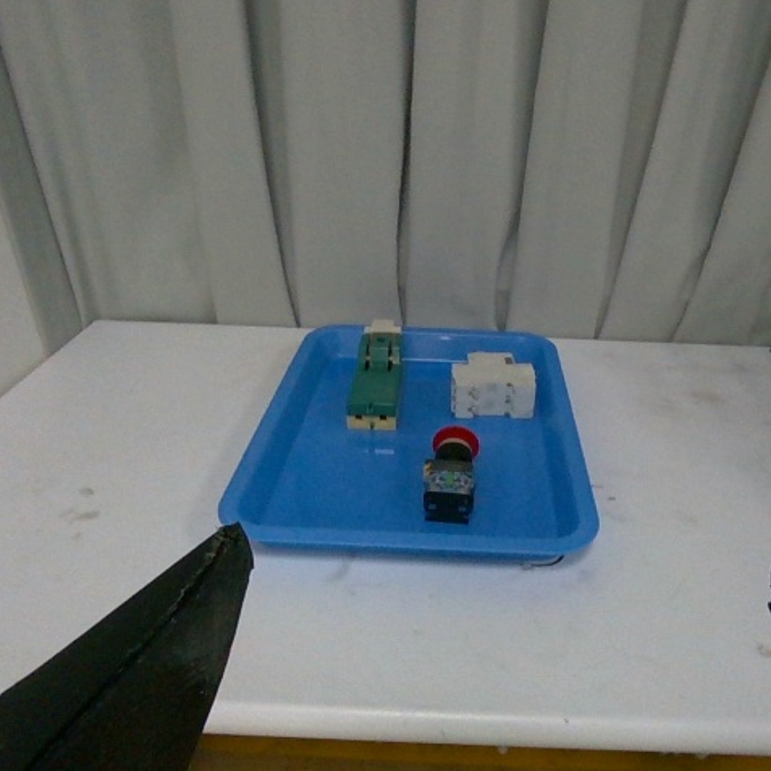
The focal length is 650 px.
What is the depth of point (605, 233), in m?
0.663
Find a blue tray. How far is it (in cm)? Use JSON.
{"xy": [315, 503], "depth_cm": 49.8}
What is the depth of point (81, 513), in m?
0.480
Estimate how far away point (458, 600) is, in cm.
42.3
